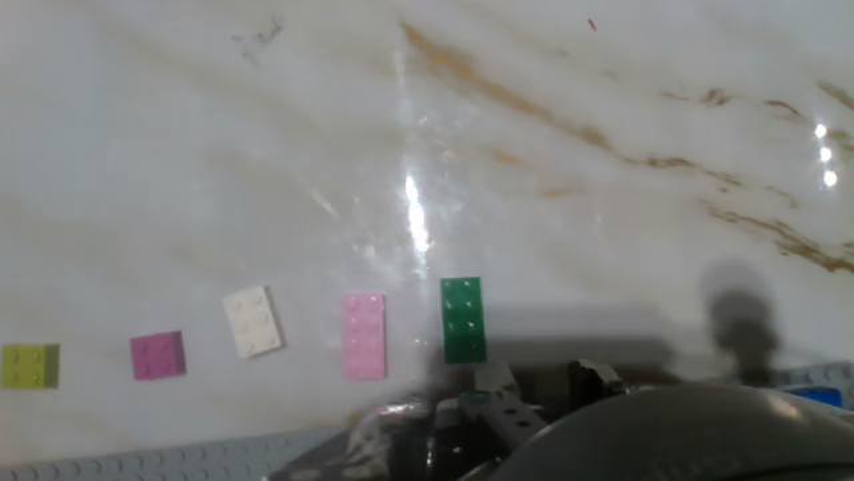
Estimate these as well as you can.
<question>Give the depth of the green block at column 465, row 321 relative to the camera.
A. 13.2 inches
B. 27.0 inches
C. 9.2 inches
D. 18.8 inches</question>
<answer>C</answer>
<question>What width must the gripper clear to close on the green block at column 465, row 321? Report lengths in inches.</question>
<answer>0.6 inches.</answer>
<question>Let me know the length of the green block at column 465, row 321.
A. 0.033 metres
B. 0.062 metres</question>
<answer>A</answer>
